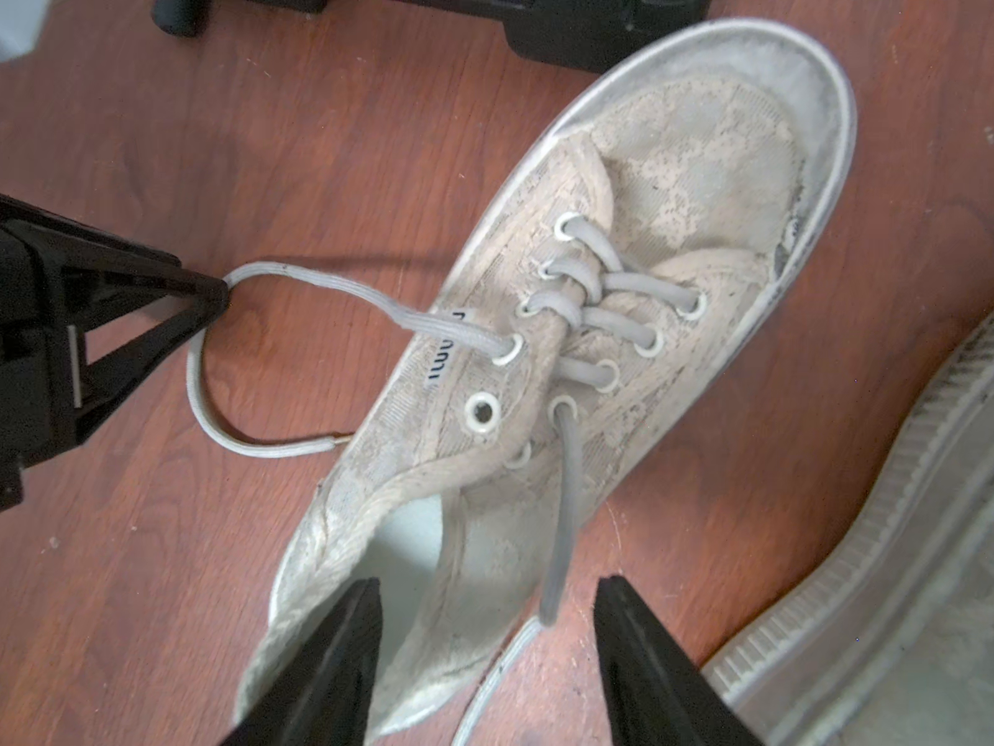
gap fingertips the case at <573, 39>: 172 millimetres
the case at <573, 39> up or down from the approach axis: up
